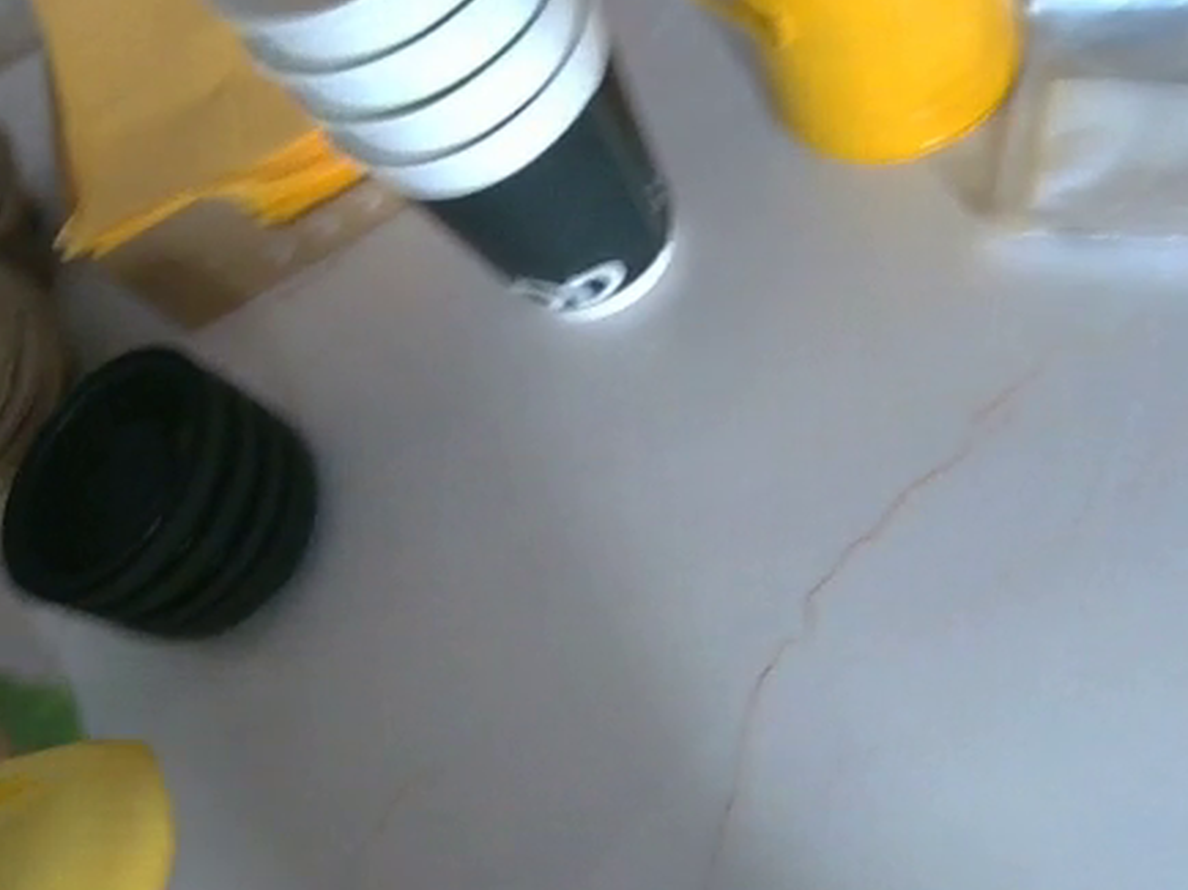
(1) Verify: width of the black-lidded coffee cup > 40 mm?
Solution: yes
